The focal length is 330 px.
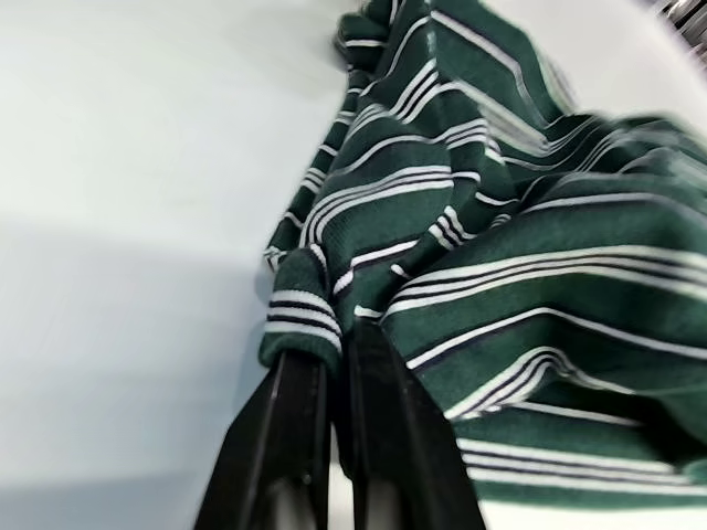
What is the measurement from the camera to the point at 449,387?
0.334ft

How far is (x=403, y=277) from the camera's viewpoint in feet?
0.355

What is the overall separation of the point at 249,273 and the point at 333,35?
0.149m

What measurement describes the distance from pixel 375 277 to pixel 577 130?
0.602 ft

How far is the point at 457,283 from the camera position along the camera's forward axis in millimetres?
105

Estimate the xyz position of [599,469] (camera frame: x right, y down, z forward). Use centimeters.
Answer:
(8.9, 6.6, 12.0)

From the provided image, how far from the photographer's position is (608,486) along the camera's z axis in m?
0.121

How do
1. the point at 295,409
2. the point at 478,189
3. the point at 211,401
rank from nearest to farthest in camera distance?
the point at 295,409 → the point at 211,401 → the point at 478,189

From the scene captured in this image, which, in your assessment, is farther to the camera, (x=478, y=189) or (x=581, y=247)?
(x=478, y=189)

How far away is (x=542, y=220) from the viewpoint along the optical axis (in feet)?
0.350

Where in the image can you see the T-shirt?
[331, 299]

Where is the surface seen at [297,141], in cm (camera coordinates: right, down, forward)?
(-2.4, -6.4, 14.8)

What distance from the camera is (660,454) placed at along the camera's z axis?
126 mm

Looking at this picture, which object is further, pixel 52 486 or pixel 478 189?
pixel 478 189

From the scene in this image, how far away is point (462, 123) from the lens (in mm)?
155

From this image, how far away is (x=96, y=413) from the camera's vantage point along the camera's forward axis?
0.295 ft

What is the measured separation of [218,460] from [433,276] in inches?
2.98

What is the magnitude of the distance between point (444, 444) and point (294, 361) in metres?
0.033
